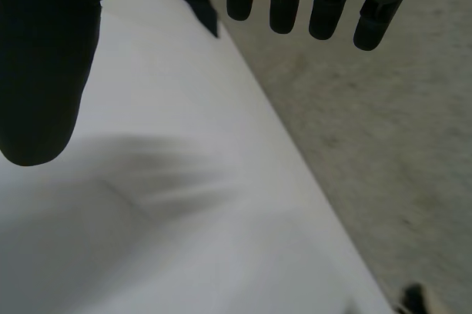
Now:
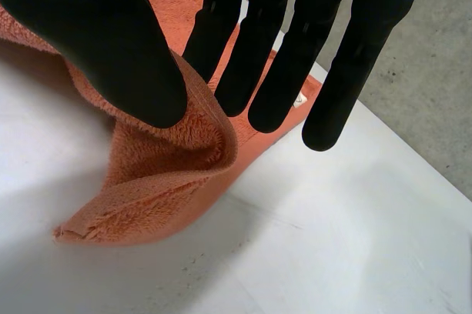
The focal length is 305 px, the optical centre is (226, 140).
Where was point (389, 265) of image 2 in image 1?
[257, 300]
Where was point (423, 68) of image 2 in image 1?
[359, 143]
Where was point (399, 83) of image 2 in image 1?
[337, 149]
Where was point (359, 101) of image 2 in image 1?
[300, 154]
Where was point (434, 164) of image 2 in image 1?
[348, 229]
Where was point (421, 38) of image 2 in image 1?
[363, 116]
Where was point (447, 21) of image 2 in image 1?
[386, 109]
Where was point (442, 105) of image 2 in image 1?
[366, 179]
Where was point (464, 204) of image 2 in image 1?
[360, 271]
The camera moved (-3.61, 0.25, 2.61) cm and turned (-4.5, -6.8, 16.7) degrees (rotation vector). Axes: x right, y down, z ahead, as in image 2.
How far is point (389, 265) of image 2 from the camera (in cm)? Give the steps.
Same point in image 1: (257, 300)
Lens distortion: small
Corrected for the turn = (257, 300) rotated by (4.5, 6.8, -16.7) degrees = (333, 254)
Shift in x = 333 - 389 = -56 px
Pixels from centre = 333 - 226 = 107 px
Depth = (focal length · move right - pixels from centre · move ahead) / shift = (305 · (-3.61) - 107 · 2.61) / (-56) = (-1101.05 - 279.27) / (-56) = -1380.32 / (-56) = 24.6 cm
